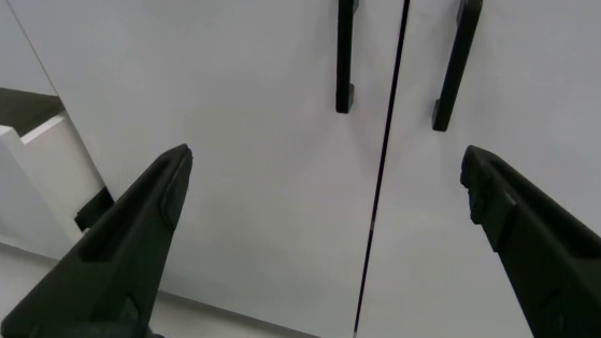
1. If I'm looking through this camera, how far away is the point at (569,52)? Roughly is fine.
The distance between the lens and the point at (569,52) is 9 inches.
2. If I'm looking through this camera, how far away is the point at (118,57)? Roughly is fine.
The distance between the lens and the point at (118,57) is 14 inches.
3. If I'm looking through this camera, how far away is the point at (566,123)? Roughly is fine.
The distance between the lens and the point at (566,123) is 10 inches.
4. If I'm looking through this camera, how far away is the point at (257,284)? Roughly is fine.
The distance between the lens and the point at (257,284) is 23 inches.
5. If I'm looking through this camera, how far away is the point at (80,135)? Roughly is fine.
The distance between the lens and the point at (80,135) is 18 inches.
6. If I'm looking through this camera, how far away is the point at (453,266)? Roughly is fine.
The distance between the lens and the point at (453,266) is 16 inches.
